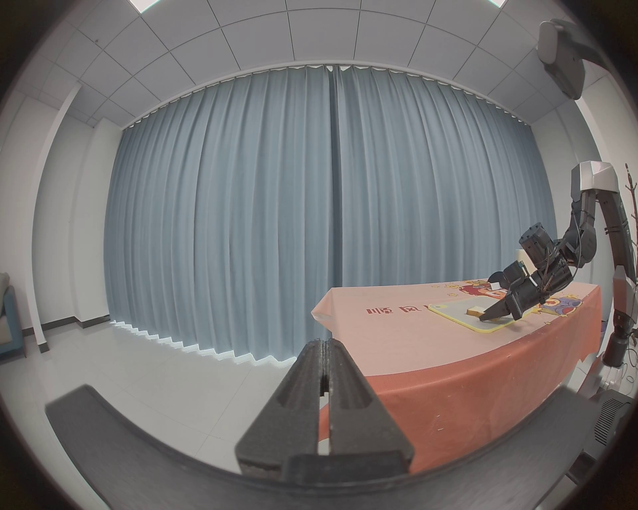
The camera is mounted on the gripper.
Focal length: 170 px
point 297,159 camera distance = 1.22 metres
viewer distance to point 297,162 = 1.22 metres
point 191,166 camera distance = 1.26 metres
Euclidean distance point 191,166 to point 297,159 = 1.02 metres
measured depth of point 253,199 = 1.23 metres
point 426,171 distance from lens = 1.19 metres
